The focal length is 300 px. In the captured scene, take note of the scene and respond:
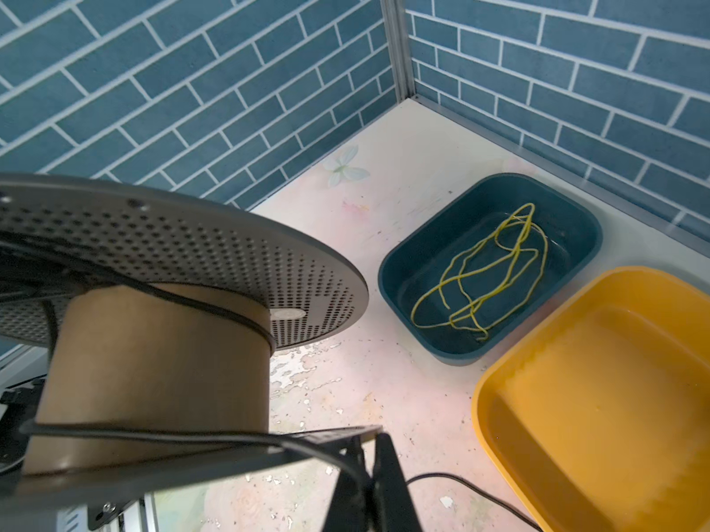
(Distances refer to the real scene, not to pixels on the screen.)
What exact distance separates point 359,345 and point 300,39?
20.50 inches

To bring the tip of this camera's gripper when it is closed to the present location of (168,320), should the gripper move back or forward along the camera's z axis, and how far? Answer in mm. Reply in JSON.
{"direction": "forward", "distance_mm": 24}

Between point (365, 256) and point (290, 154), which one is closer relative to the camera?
point (365, 256)

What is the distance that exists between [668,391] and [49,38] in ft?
2.670

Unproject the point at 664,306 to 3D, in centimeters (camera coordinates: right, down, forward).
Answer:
(31.5, 3.8, 29.0)

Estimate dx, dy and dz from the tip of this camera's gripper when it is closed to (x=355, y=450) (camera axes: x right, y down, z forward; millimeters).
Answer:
(-3, -5, -9)

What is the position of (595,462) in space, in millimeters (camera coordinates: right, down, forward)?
(231, 176, 271)

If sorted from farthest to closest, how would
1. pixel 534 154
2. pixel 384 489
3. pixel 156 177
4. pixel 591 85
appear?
1. pixel 156 177
2. pixel 534 154
3. pixel 591 85
4. pixel 384 489

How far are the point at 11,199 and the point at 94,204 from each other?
0.017 m

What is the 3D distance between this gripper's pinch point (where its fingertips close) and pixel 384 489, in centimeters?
2.4

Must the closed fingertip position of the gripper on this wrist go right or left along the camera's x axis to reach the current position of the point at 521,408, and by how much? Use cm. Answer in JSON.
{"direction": "right", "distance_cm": 17.7}

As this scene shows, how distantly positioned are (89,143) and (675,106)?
782 millimetres

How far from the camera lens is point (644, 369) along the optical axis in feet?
0.972

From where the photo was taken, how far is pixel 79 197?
0.077m

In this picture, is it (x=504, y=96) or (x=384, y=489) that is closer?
(x=384, y=489)

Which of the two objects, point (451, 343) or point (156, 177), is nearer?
point (451, 343)

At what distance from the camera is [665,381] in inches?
11.27

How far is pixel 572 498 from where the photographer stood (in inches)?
10.34

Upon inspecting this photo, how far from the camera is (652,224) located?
0.390 m

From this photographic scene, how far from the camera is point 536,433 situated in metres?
0.296

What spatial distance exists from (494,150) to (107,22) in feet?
1.951

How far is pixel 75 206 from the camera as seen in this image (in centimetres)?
8.0

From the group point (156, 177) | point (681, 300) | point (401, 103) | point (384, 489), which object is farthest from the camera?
point (401, 103)

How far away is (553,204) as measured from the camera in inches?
14.64

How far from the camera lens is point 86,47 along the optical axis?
0.433 meters

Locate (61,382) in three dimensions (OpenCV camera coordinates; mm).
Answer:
(-105, 39, 109)
